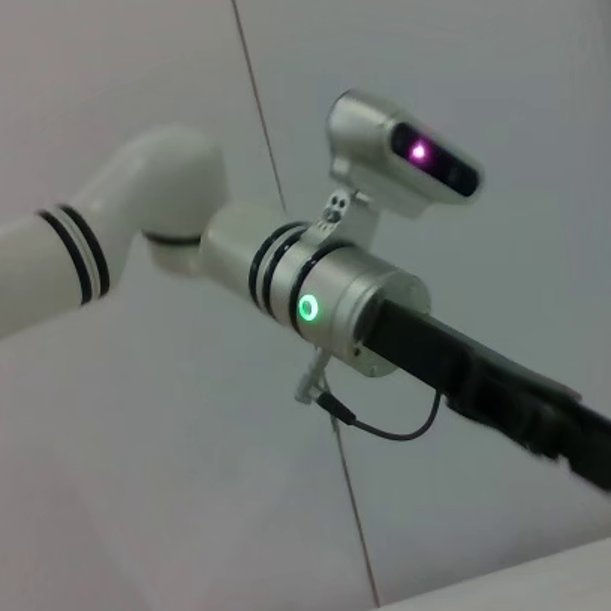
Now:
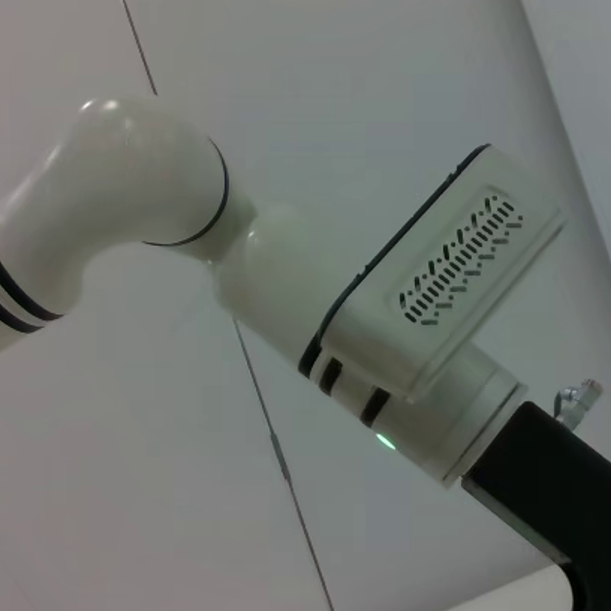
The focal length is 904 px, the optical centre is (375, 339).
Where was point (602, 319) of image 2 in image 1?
out of view
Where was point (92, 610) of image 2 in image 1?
[138, 538]
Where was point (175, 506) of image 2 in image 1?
[226, 447]
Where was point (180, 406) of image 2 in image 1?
[238, 350]
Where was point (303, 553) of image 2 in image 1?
[345, 505]
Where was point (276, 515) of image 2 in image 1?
[322, 465]
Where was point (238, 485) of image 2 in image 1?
[288, 433]
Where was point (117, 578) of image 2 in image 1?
[165, 510]
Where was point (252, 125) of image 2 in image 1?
[333, 73]
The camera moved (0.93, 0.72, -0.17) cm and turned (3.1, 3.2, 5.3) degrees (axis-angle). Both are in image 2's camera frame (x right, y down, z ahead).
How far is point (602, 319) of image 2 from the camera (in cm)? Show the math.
Match in image 1: out of view, so can't triangulate
Estimated depth ~ 90.2 cm
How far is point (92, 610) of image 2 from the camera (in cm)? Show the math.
Match in image 1: (138, 538)
Lens distortion: small
Without the rotation = (138, 538) rotated by (-3.1, -3.2, -5.3) degrees = (102, 618)
Parallax in x = 102 - 92 = 10 px
Pixels from centre = 102 - 375 = -273 px
Depth = (focal length * move right - pixels from centre * move ahead) / parallax = (904 * 0.93 - (-273) * (-0.17)) / 10 = (840.72 - 46.41) / 10 = 794.31 / 10 = 79.4 cm
